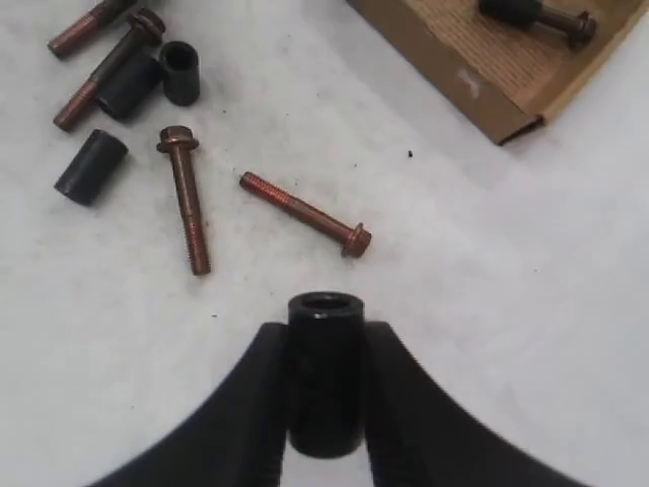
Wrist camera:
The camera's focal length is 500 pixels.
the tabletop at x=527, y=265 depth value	29 cm
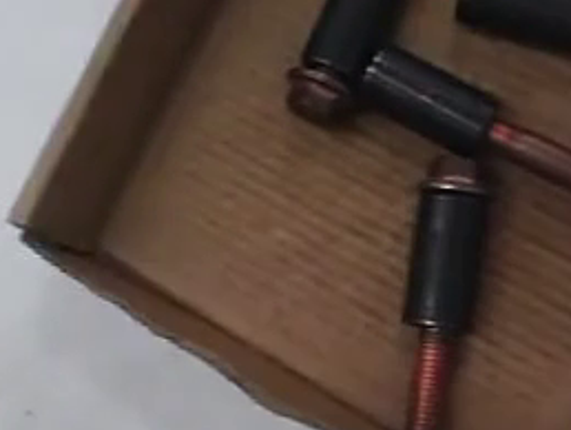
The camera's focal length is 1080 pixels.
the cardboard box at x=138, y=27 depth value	28 cm
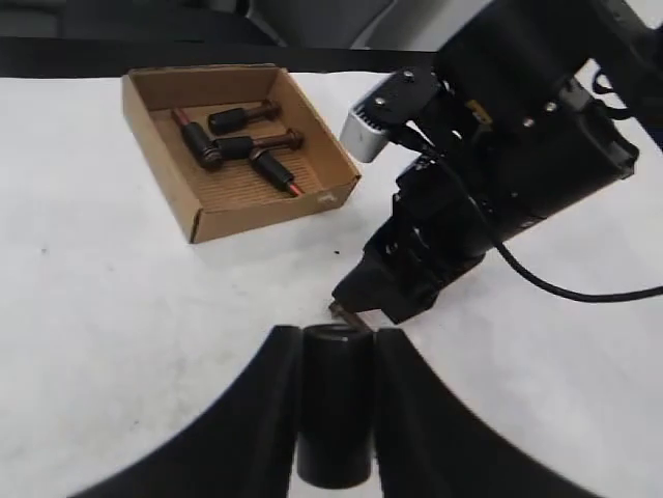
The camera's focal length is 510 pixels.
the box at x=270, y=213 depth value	40 cm
